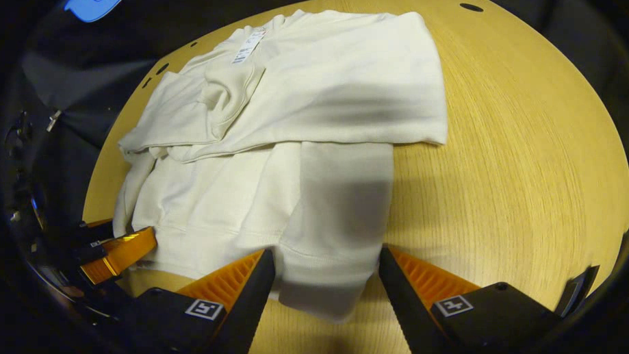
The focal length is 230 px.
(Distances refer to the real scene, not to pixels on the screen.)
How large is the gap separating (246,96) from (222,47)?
24.7cm

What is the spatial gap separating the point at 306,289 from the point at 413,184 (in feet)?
0.39

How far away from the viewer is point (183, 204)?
8.44 inches

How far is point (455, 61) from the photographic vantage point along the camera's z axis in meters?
0.19

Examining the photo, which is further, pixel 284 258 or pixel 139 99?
pixel 139 99

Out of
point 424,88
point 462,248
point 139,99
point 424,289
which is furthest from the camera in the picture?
point 139,99

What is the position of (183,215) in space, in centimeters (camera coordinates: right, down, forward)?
(-14.4, 5.0, 20.9)

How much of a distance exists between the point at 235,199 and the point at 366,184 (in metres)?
0.12

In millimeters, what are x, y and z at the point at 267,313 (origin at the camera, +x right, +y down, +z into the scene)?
(-40, 129, 147)

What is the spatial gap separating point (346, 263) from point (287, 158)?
0.10 m

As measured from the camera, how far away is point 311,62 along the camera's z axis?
0.754 ft

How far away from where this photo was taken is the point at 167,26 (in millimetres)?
383

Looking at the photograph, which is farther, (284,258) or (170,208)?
(170,208)

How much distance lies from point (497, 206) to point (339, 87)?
0.19 m

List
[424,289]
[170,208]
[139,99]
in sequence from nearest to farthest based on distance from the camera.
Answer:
[424,289] < [170,208] < [139,99]

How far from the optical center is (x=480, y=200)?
0.13 m

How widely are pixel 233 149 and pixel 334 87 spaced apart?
0.12m

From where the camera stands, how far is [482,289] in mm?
65

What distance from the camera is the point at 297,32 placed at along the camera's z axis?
0.30 metres

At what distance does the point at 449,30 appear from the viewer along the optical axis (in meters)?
0.22

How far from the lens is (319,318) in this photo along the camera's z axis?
0.13 meters

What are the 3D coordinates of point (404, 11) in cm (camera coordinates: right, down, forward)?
(16.3, -34.0, 26.8)
